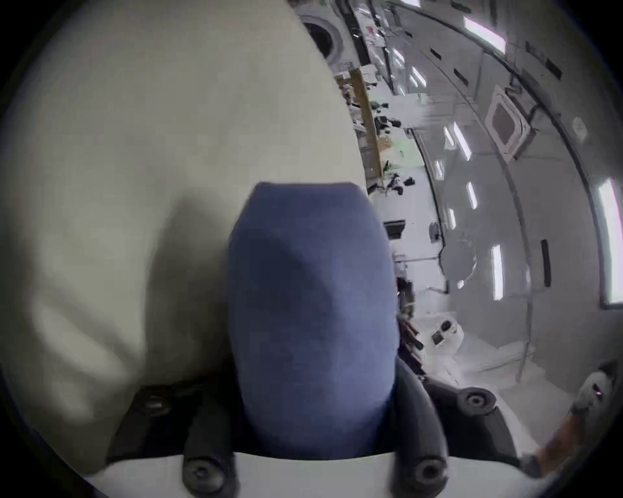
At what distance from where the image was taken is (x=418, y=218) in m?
4.669

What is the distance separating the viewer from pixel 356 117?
13.745ft

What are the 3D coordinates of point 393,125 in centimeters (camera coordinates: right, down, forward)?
(191.0, -292.4, 343.8)

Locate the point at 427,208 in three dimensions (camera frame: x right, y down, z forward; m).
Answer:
(3.376, -1.207, 4.640)

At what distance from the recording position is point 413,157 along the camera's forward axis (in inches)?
165.63

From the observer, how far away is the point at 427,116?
453.2 cm

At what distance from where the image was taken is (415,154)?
4207mm

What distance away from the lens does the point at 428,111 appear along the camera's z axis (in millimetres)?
4344

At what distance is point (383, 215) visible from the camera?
4.883m

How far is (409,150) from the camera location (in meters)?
4.300

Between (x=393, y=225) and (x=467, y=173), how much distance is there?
11.793 feet

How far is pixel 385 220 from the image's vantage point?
489.7cm

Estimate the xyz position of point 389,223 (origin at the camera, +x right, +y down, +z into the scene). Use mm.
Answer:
(2120, -702, 4732)
